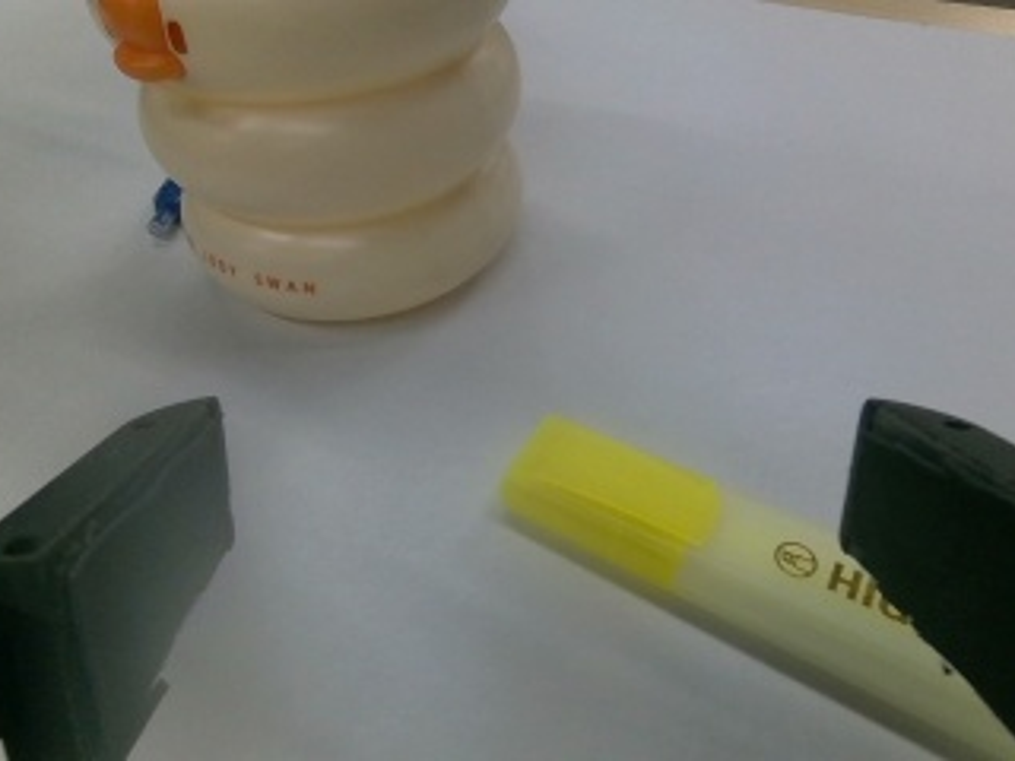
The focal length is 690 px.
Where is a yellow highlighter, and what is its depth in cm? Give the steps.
Position in the image: (734, 578)
Edges: (749, 650), (814, 527)
Apparent span = sqrt((814 - 749)**2 + (650 - 527)**2) = 139 px
Actual span ~ 2.6 cm
Distance from the camera = focal length * actual span / apparent span = 690 * 2.6 / 139 = 12.9 cm
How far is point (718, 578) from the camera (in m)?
0.13
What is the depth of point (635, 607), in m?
0.14
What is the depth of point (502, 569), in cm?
14.3
